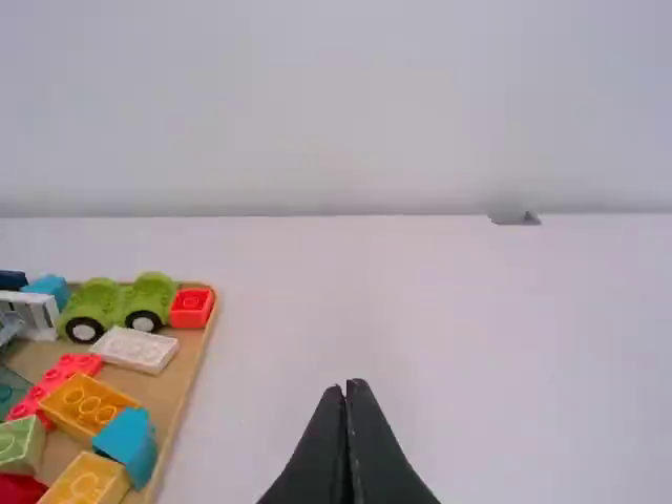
**Question:** To move the orange block at pixel column 88, row 406 away from the middle of the image, do I slide it left or right?
**Answer:** Left.

**Question:** Would a rightward sideways sweep of the gripper, in the camera's view, be the direction that could clip the yellow block at pixel column 86, row 482?
**Answer:** No.

**Question:** Which image direction, right or left, takes a centred tool toward the red block at pixel column 65, row 373?
**Answer:** Left.

**Question:** Would packing the orange block at pixel column 88, row 406 away shrink the tally of items right of the gripper in the camera's view?
**Answer:** No.

